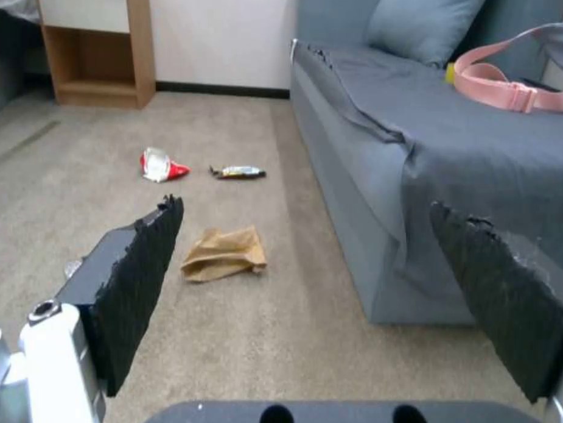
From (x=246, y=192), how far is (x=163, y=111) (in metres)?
0.79

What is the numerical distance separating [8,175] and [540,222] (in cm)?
137.0

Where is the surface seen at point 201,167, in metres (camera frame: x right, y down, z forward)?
(-0.293, -0.122, 1.094)

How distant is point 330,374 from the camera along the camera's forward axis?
53.8cm

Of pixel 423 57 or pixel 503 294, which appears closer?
pixel 503 294

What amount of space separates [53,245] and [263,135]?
2.926ft

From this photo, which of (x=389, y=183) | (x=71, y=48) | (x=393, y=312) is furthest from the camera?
(x=71, y=48)

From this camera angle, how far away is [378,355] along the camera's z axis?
22.76 inches

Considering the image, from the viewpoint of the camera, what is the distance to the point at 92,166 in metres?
1.02

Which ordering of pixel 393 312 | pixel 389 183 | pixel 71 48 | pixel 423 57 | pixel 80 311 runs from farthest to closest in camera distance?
pixel 71 48 > pixel 423 57 > pixel 393 312 > pixel 389 183 > pixel 80 311

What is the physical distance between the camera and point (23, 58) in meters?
1.45

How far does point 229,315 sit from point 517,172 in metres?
0.54

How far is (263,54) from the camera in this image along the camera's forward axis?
5.859 ft

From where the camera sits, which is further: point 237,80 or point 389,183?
point 237,80

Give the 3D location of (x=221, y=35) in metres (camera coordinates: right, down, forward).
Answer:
(-0.347, -0.768, 1.720)

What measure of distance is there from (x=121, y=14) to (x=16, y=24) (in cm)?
46.9

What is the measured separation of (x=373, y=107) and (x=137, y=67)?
1310 mm

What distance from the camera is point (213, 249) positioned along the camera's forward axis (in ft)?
2.18

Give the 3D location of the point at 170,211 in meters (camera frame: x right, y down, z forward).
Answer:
(-0.037, 0.000, 0.099)

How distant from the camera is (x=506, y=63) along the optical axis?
3.306 feet

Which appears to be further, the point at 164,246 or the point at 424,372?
the point at 424,372

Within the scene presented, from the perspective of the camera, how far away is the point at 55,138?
1157 millimetres

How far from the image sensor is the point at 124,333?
7.3 cm
